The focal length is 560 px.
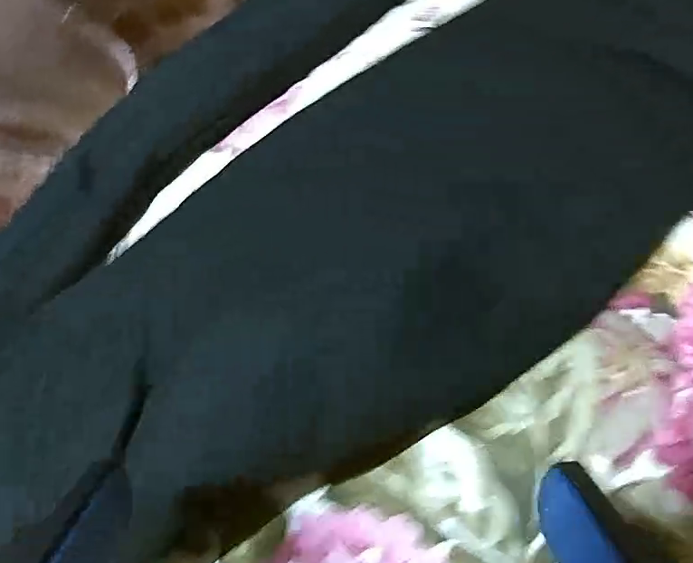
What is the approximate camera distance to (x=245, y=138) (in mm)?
287

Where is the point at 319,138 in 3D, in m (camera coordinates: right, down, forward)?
(-0.011, -0.059, 0.225)

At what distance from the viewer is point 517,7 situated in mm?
210

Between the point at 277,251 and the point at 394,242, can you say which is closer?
the point at 394,242

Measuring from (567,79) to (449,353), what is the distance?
0.346 feet

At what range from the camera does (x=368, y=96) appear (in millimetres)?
224

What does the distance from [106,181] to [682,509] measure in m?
0.338

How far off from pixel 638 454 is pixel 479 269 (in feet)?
0.222

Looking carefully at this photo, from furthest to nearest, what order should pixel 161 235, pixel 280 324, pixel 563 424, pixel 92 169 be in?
pixel 92 169 > pixel 161 235 > pixel 280 324 > pixel 563 424

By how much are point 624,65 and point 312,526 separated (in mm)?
172

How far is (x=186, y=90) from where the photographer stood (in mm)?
330

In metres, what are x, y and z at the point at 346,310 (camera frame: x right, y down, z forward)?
(0.000, 0.009, 0.164)

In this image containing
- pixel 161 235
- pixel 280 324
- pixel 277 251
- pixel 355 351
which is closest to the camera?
pixel 355 351

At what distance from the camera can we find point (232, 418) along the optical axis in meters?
0.164

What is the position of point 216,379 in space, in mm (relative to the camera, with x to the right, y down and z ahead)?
(-43, 32, 178)

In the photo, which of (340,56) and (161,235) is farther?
(340,56)

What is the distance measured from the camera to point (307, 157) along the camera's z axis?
222mm

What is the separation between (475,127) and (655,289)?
0.087 m

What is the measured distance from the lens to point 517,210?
15.4 centimetres

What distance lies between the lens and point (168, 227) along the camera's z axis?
0.246 m

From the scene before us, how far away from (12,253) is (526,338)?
1.128ft

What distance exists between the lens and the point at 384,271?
0.166 m

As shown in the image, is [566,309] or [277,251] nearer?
[566,309]
